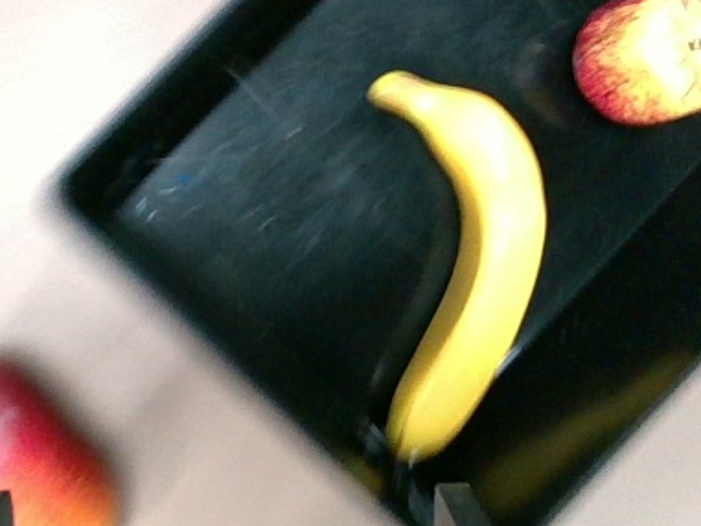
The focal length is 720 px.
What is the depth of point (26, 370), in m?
0.356
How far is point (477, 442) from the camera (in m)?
0.364
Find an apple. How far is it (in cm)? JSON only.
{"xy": [663, 52], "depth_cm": 32.3}
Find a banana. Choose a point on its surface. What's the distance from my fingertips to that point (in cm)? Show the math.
Where the fingertips would meet: at (229, 503), depth ≈ 16.4 cm
Banana: at (475, 138), depth ≈ 34.2 cm
Forward = object depth − fingertip depth = 34.2 − 16.4 = 17.8 cm
Right of the fingertips ≈ 10.7 cm
Down from the fingertips ≈ -10.8 cm
Distance = √(forward² + right² + down²) = √(17.8² + 10.7² + (-10.8)²) = 23.4 cm
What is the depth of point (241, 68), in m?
0.354
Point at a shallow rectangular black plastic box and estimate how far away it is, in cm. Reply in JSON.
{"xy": [282, 208], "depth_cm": 36.5}
